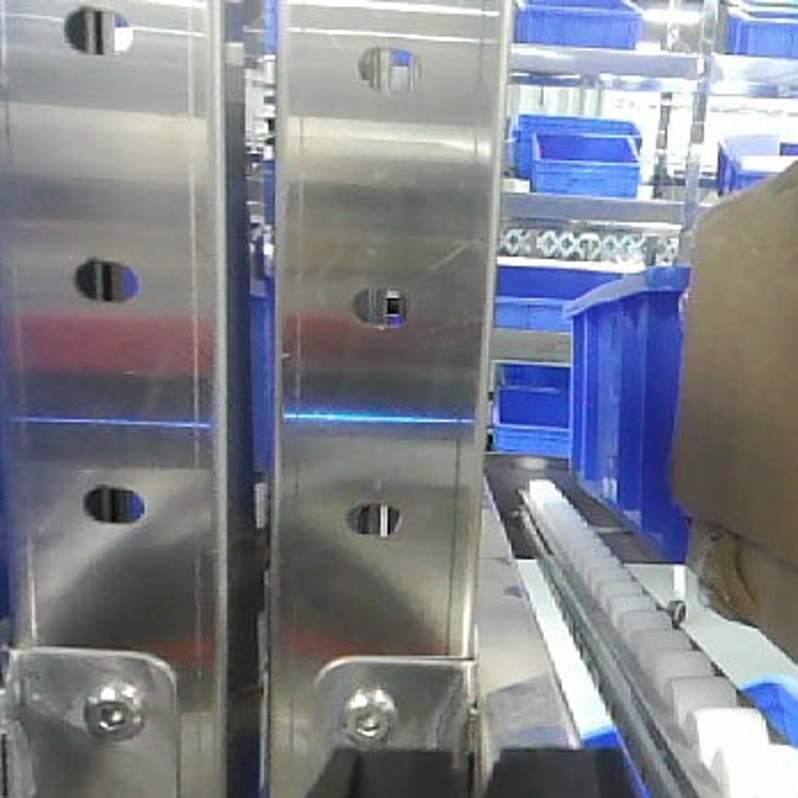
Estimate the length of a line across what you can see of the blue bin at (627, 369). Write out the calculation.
True span: about 18.1 cm
Edge pixels: (626, 518), (628, 275)
Span in the image = sqrt((628 - 626)^2 + (518 - 275)^2) = 243 px
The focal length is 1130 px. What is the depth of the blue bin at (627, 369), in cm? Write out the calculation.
Depth = focal length * true span / span in the image = 1130 * 18.1 / 243 = 84.2 cm
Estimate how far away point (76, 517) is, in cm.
24.7
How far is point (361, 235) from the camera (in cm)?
24.4
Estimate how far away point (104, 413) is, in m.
0.247
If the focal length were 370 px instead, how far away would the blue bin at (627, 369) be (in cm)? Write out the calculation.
Depth = focal length * true span / span in the image = 370 * 18.1 / 243 = 27.6 cm
